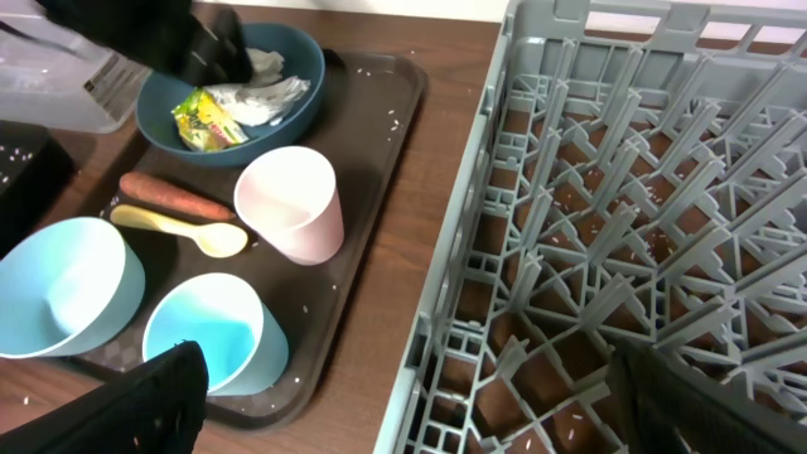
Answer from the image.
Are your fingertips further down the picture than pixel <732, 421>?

no

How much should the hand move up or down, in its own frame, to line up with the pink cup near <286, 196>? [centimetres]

5.0 down

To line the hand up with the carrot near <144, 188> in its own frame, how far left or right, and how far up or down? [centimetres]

25.0 to the left, 6.0 down

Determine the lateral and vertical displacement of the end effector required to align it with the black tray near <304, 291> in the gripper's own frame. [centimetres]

8.3 to the left, 12.6 down

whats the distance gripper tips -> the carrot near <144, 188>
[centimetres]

39.4

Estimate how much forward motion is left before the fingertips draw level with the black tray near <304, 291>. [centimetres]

22.2

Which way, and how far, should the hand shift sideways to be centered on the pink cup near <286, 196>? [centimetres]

9.6 to the left

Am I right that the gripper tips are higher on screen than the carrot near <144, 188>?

no

